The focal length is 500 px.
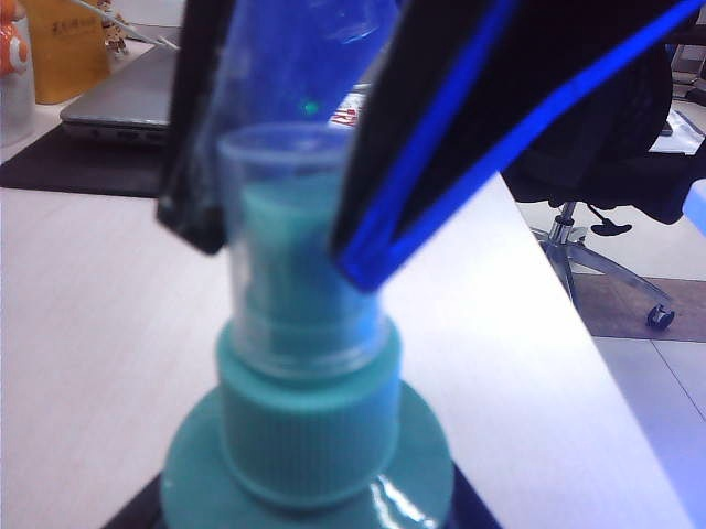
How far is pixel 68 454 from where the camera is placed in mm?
155

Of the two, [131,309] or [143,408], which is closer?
[143,408]

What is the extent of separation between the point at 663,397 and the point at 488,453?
1.035 meters

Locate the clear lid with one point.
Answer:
[299,254]

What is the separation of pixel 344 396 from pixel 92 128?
31.7 centimetres

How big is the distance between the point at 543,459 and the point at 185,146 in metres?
0.154

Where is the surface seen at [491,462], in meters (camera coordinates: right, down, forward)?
(0.042, 0.064, 0.164)

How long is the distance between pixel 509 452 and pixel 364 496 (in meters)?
0.111

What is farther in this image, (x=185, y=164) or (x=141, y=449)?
(x=141, y=449)

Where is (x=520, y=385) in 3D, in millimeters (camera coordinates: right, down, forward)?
(61, 46, 193)

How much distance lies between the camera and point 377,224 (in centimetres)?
5.6

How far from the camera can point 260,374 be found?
6.6 cm

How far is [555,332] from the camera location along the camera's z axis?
21.9 centimetres

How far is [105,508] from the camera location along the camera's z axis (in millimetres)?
142

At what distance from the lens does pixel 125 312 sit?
208mm

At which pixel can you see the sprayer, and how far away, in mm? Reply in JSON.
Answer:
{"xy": [310, 442], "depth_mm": 66}

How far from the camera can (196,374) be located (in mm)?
185

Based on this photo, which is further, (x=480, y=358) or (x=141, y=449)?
(x=480, y=358)

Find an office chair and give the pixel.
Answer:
(596, 165)

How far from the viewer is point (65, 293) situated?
215 mm
